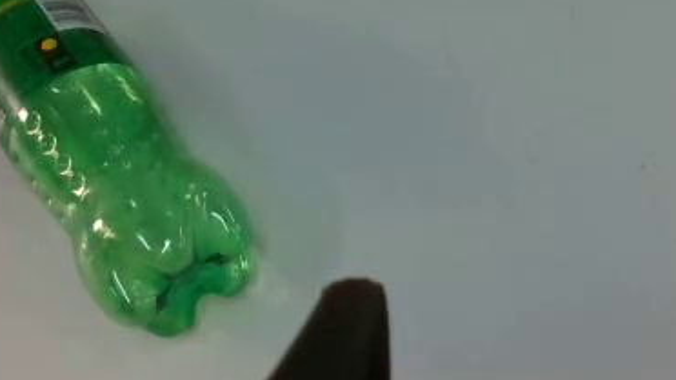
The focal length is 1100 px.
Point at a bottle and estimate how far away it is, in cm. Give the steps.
Location: (157, 228)
Endpoints: (10, 155), (140, 75)
Size in pixels = √((140 − 10)² + (155 − 75)²) = 153 px
Actual size ≈ 5.7 cm
Depth = focal length × actual size ÷ size in pixels = 1100 × 5.7 ÷ 153 = 41.0 cm
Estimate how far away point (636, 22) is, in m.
0.512
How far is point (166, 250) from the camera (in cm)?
39.9
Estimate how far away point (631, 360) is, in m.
0.407
